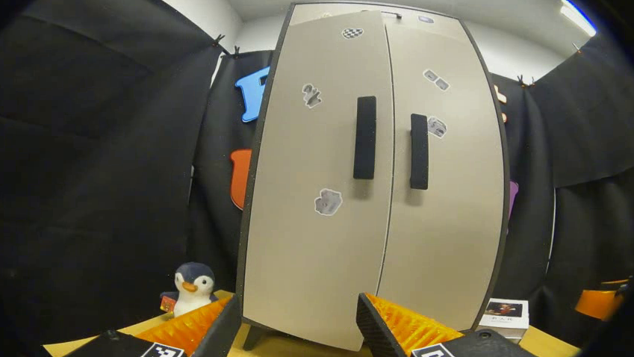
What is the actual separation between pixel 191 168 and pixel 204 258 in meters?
0.460

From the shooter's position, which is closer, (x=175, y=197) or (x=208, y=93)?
(x=175, y=197)

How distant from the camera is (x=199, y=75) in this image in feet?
3.227

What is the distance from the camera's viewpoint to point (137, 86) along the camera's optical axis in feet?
2.135

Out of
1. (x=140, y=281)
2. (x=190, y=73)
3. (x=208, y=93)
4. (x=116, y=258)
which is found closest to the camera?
(x=116, y=258)

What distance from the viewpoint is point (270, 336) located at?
0.478 meters

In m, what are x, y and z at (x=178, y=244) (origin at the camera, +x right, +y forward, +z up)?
(-0.583, 0.846, -0.309)

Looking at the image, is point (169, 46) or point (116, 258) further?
point (169, 46)

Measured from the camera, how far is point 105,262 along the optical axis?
0.512m

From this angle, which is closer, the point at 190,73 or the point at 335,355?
the point at 335,355

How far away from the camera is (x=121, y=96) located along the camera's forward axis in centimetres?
58.7

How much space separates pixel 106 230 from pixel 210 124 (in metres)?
0.721

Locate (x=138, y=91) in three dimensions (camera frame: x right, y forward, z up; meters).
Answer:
(-0.661, 0.658, 0.392)

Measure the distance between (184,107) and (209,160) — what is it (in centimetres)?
30.7

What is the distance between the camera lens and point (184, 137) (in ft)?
2.998

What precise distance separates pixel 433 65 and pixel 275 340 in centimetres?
76.2

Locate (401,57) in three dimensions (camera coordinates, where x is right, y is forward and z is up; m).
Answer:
(0.150, 0.349, 0.242)

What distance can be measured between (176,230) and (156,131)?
470 mm

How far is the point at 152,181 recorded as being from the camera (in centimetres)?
75.2

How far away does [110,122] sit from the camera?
1.850 feet

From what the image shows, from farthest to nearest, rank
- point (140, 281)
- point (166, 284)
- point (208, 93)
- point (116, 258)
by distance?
point (208, 93)
point (166, 284)
point (140, 281)
point (116, 258)

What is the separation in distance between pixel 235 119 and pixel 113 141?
0.579m

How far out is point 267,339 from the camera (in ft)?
1.510
